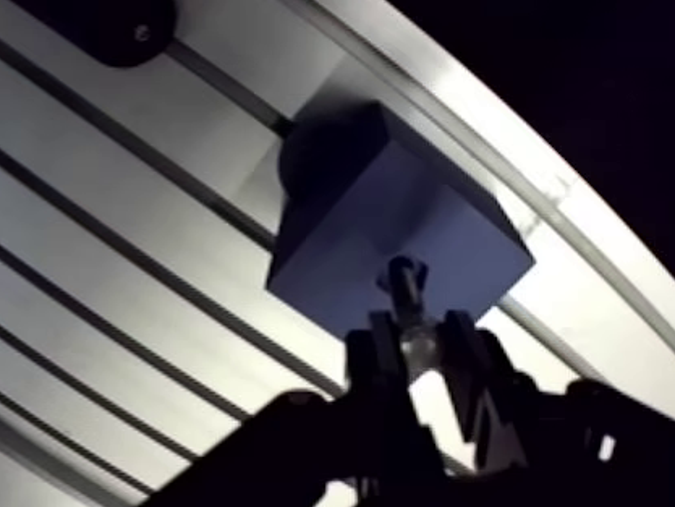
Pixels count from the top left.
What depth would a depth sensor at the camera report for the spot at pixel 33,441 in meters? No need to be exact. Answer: 0.37 metres.
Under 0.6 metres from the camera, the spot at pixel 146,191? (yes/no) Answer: Yes.
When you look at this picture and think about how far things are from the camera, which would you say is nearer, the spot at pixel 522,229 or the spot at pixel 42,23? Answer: The spot at pixel 42,23.
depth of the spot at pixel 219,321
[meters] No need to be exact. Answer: 0.32 metres.
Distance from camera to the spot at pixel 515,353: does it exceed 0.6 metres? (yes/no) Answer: No.
